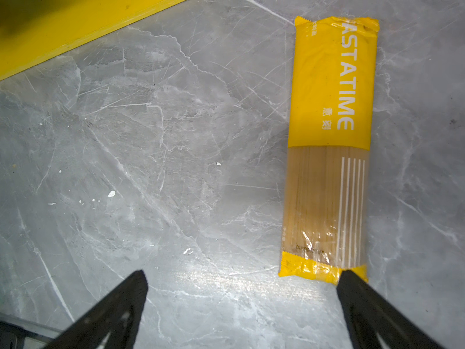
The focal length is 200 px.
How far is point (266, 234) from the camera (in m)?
0.231
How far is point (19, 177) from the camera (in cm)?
35.6
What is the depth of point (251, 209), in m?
0.239
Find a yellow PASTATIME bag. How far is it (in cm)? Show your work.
Pixel: (332, 97)
Opposite edges: (322, 280), (335, 17)
Size in pixels = √((335 − 322)² + (280 − 17)²) = 263 px
Actual size ≈ 25.8 cm
Depth = focal length × actual size / size in pixels = 200 × 25.8 / 263 = 19.6 cm
